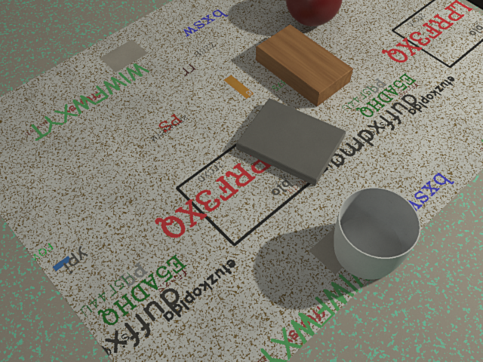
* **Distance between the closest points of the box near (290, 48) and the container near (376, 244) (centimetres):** 13.8
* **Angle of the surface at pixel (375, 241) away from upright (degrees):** 90
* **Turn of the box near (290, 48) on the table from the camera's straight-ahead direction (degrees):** 43
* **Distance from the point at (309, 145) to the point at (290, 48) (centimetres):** 12.7
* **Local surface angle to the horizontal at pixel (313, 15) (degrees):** 89
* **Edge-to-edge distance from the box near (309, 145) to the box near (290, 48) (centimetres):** 2.2
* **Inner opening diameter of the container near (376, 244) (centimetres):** 6.5
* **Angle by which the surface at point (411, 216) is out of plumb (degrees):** 1
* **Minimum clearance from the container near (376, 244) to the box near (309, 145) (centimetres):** 4.7
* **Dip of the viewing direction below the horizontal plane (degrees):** 57
